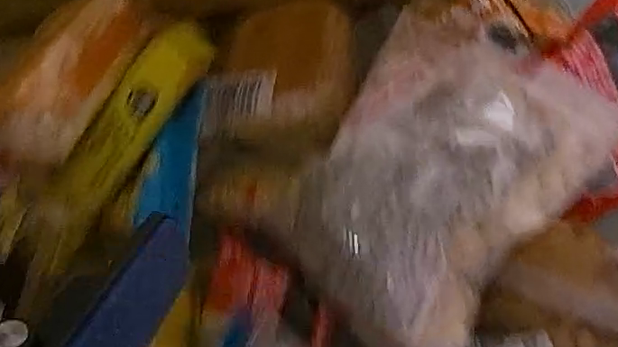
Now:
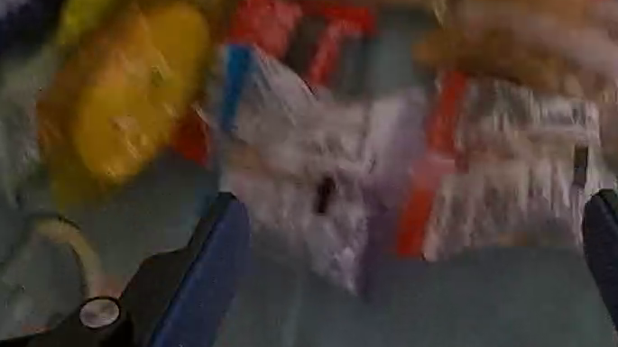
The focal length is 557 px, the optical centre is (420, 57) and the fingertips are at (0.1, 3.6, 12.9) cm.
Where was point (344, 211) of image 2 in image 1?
out of view
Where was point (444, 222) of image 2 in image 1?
out of view
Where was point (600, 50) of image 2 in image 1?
[614, 308]
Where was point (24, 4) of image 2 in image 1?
out of view
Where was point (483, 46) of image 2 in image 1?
[490, 310]
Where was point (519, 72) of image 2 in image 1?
[528, 326]
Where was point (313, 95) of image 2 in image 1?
out of view
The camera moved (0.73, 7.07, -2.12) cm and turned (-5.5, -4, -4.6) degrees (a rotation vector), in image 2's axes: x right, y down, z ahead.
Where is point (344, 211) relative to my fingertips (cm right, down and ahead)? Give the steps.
In image 1: out of view, so can't triangulate
Estimated depth ≈ 16.6 cm
Right of the camera ≈ -2.3 cm
Down from the camera ≈ 4.8 cm
From the fingertips = (right, down, depth) − fingertips = (-2.3, 4.8, 16.6) − (0.1, 3.6, 12.9) = (-2.4, 1.2, 3.7) cm
Between the fingers? no
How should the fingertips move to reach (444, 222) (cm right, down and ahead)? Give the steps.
In image 1: out of view, so can't triangulate
Estimated depth ≈ 16.2 cm
Right of the camera ≈ 0.7 cm
Down from the camera ≈ 5.0 cm
From the fingertips = (right, down, depth) − fingertips = (0.7, 5.0, 16.2) − (0.1, 3.6, 12.9) = (0.6, 1.4, 3.3) cm
Between the fingers? no
